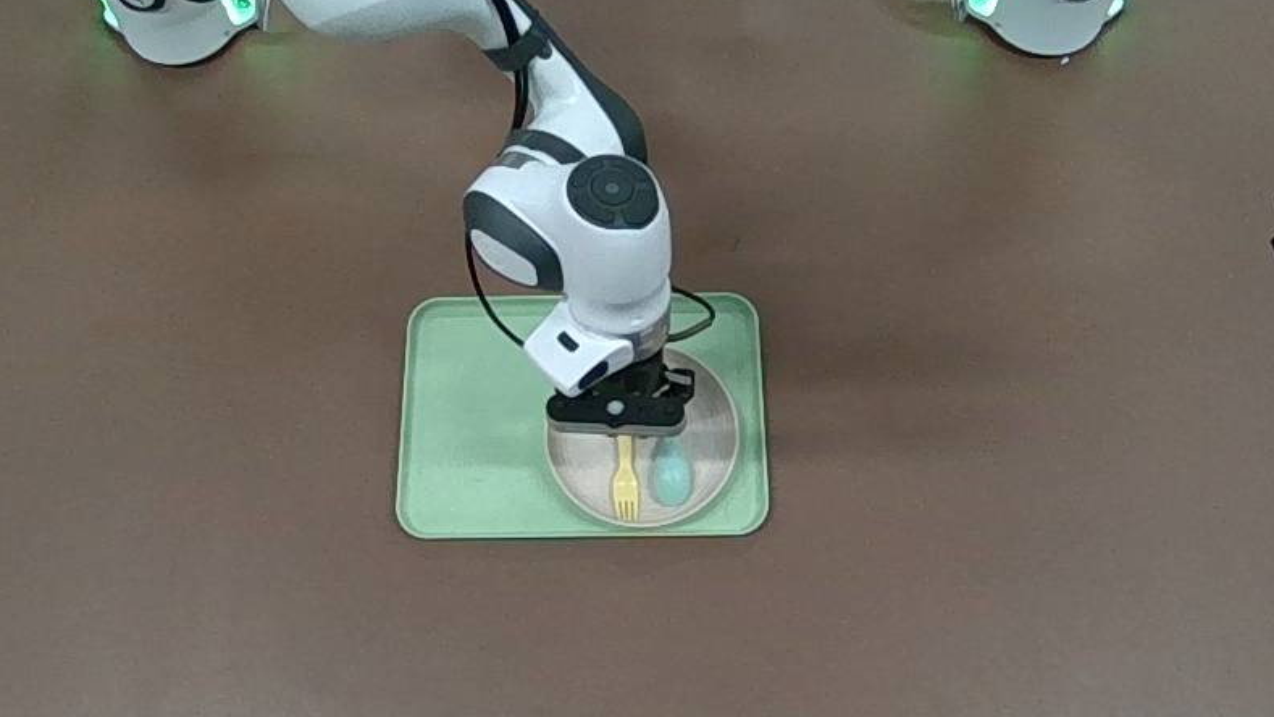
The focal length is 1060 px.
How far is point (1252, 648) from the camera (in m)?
1.039
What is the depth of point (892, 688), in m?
1.028
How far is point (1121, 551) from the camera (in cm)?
107.2
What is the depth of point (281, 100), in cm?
128.6
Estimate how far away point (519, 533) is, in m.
1.089
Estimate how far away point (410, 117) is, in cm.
127.5
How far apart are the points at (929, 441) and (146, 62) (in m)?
1.027
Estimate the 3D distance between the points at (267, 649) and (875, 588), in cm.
60.8
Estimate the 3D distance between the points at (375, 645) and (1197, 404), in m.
0.891
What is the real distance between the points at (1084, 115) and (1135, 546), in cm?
51.4
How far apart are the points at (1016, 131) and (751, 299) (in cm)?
39.1
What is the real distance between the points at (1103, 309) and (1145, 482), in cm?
19.5
